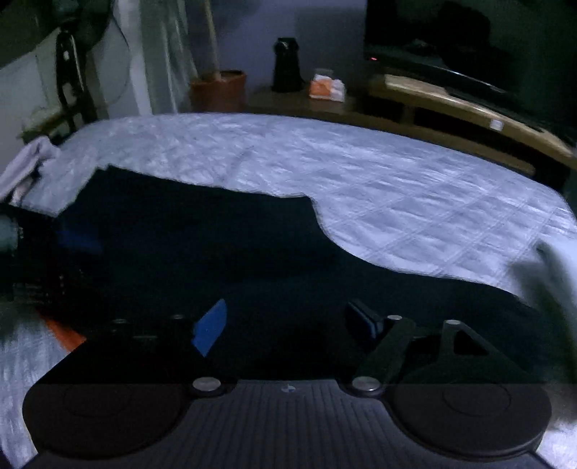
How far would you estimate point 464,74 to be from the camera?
2.144 ft

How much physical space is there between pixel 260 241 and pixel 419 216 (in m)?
0.155

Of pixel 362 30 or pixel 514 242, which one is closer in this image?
pixel 514 242

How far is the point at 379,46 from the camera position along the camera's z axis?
695mm

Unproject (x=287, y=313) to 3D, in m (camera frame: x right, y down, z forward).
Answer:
(-0.002, 0.041, 0.163)

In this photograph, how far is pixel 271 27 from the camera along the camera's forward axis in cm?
88.6

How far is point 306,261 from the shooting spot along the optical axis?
0.674 feet

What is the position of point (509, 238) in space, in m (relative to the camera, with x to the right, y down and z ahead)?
(0.234, -0.009, 0.218)

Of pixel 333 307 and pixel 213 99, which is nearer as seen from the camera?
pixel 333 307

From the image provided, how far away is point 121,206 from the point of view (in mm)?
268

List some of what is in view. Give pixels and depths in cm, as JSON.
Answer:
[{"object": "curved notch", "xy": [320, 234], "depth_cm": 22.3}]

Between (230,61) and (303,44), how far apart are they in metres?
0.352

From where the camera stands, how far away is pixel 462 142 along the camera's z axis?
2.174ft

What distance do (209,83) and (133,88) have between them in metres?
0.344

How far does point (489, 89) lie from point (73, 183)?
47.48 inches

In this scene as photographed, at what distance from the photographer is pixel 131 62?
2.406 ft

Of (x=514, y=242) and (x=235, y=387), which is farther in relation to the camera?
(x=514, y=242)

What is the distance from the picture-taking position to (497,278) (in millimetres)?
185
